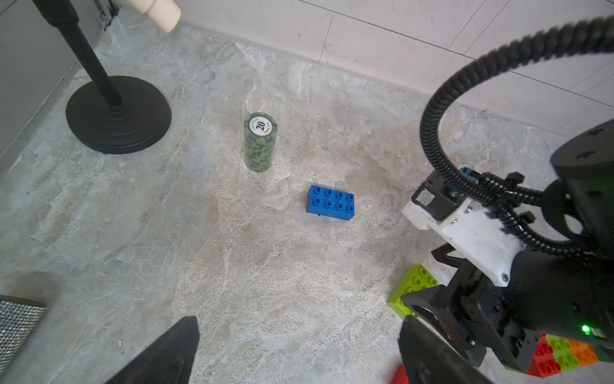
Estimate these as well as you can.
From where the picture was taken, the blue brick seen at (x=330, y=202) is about 28.0 centimetres away.
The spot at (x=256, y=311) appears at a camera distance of 23.3 centimetres.
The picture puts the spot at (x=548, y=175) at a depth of 44.1 centimetres.
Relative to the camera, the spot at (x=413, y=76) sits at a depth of 46.1 centimetres.
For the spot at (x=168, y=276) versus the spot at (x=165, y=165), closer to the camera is the spot at (x=168, y=276).
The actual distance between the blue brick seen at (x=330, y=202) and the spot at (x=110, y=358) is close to 26.3 centimetres.
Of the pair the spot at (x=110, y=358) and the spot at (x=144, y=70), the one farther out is the spot at (x=144, y=70).
